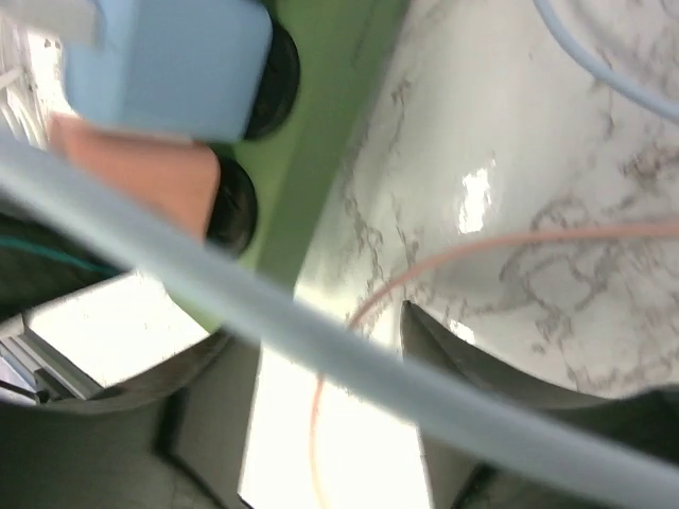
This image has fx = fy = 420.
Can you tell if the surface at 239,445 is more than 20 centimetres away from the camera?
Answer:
no
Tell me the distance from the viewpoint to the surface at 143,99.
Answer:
The surface at 143,99 is at a depth of 10.5 centimetres.
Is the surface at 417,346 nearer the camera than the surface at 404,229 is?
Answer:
yes
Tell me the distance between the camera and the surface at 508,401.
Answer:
Seen from the camera, the surface at 508,401 lies at a depth of 6.6 centimetres.
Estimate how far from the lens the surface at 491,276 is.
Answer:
The surface at 491,276 is at a depth of 14.1 centimetres.
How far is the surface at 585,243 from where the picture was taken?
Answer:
From where the picture was taken, the surface at 585,243 is about 12.2 centimetres away.
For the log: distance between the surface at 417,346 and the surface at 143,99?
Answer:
As the crow flies, the surface at 417,346 to the surface at 143,99 is 10.1 centimetres.
